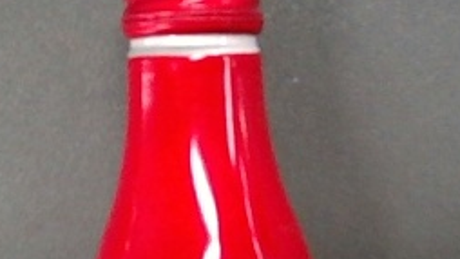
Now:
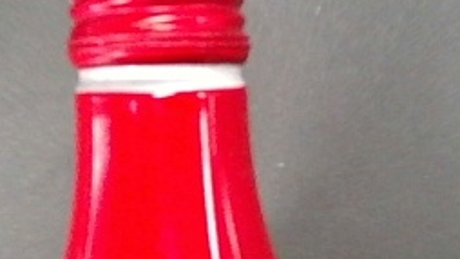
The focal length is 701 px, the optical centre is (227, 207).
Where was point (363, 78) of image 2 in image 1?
out of view
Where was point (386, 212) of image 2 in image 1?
[420, 136]
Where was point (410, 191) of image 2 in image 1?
[448, 111]
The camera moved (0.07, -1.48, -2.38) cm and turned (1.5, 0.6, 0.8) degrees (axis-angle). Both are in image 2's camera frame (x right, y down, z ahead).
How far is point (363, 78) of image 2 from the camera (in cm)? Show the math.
Match in image 1: out of view, so can't triangulate
Depth ~ 18.9 cm
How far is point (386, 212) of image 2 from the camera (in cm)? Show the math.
Match in image 1: (420, 136)
Lens distortion: small
Corrected for the turn = (420, 136) rotated by (-1.5, -0.6, -0.8) degrees = (411, 152)
Disparity in y = 152 - 212 = -60 px
Pixels from centre = 152 - 207 = -55 px
Depth = (focal length * move down - pixels from centre * move ahead) / disparity = (701 * (-1.48) - (-55) * (-2.38)) / (-60) = (-1037.48 - 130.9) / (-60) = -1168.38 / (-60) = 19.5 cm
